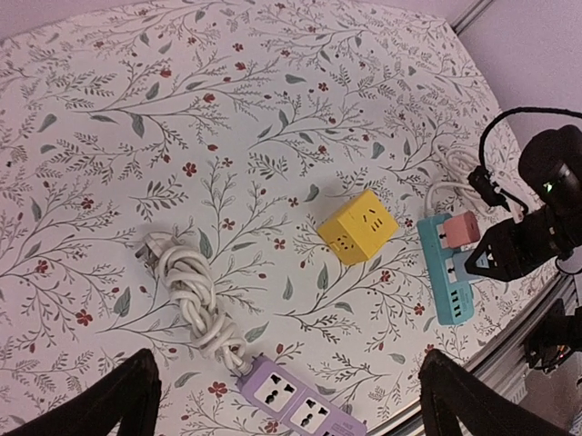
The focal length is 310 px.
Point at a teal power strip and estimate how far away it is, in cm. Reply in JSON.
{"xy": [453, 294], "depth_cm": 38.1}
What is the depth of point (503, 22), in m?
0.558
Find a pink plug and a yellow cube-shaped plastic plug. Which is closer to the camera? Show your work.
Pink plug: pixel (461, 227), depth ≈ 36.8 cm
Yellow cube-shaped plastic plug: pixel (362, 226), depth ≈ 32.4 cm
Depths: 32.4 < 36.8
Closer: yellow cube-shaped plastic plug
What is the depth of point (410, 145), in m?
0.461
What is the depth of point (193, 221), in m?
0.333
